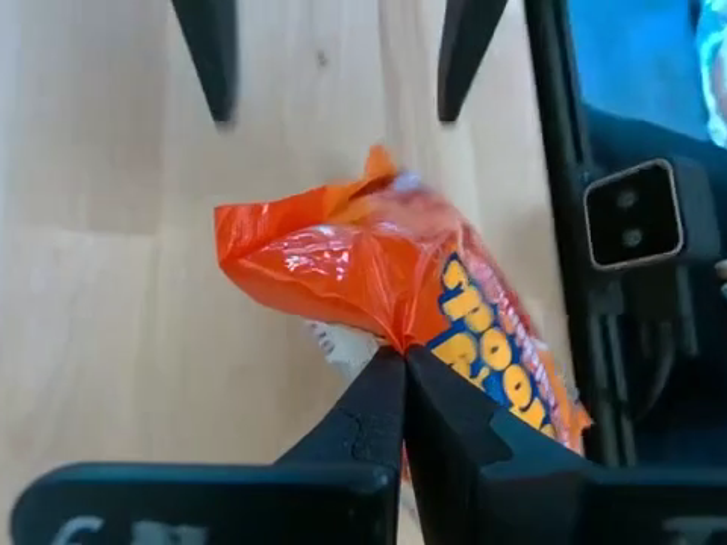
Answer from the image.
From the camera's point of view, which is nearer: the spot at pixel x=214, y=96 or the spot at pixel x=439, y=439?
the spot at pixel x=439, y=439
What's the camera's distance to the spot at pixel x=74, y=333?
roughly 15.5cm
distance from camera to the spot at pixel x=268, y=100?
roughly 20.0cm
Find the depth of the spot at pixel x=138, y=161.
roughly 17.4cm
Tell me if the spot at pixel x=191, y=105 is farther away than the spot at pixel x=652, y=264.
nope
